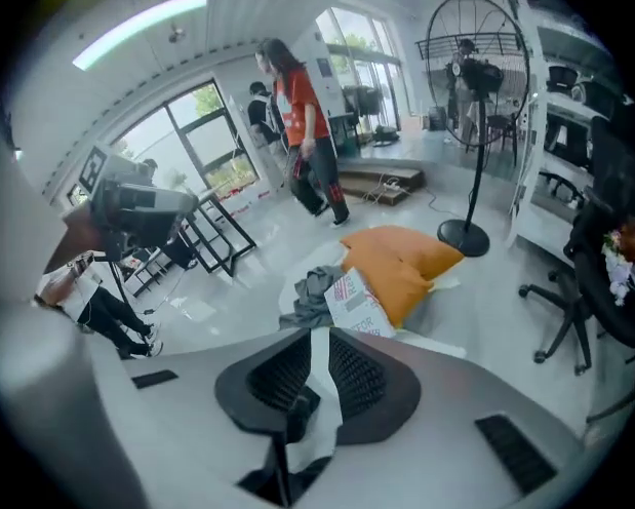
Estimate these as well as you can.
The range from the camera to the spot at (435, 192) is 147 cm.
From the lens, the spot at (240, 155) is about 256 cm away.
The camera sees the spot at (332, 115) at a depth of 254 cm.
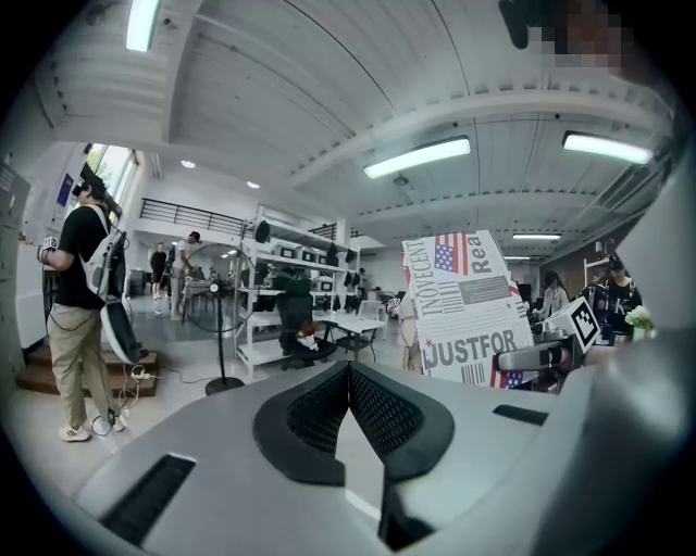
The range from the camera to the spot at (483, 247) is 22 cm.
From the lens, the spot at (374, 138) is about 143 cm away.
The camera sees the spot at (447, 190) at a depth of 238 cm.
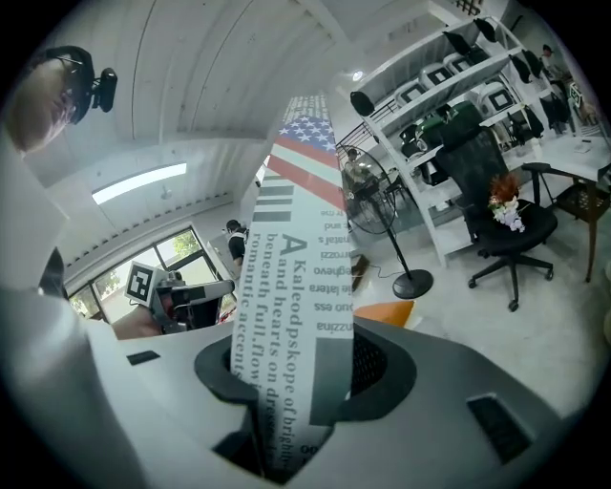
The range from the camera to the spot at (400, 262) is 172 cm.
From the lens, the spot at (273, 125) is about 204 cm away.
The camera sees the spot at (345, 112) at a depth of 554 cm.
